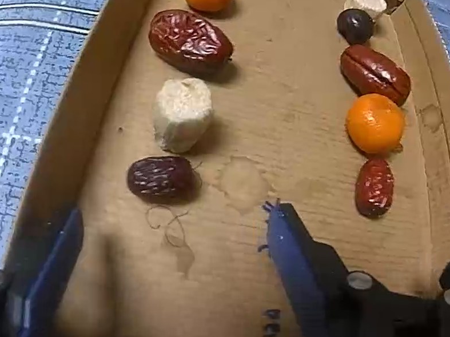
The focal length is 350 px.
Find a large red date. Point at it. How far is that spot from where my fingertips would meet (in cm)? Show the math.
Where the fingertips would meet: at (173, 209), depth ≈ 13.1 cm
Large red date: at (190, 41), depth ≈ 16.6 cm
Ahead = object depth − fingertip depth = 16.6 − 13.1 = 3.5 cm
Right of the fingertips ≈ 0.8 cm
Down from the fingertips ≈ -7.1 cm
Total distance = √(ahead² + right² + down²) = √(3.5² + 0.8² + (-7.1)²) = 8.0 cm
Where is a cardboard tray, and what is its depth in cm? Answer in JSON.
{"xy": [88, 90], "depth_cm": 14.9}
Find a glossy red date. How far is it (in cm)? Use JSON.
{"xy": [375, 74], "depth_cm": 17.3}
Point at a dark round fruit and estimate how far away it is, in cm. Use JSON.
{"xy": [355, 25], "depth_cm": 20.1}
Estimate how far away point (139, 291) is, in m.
0.13
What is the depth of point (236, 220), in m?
0.14
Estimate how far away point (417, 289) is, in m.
0.13
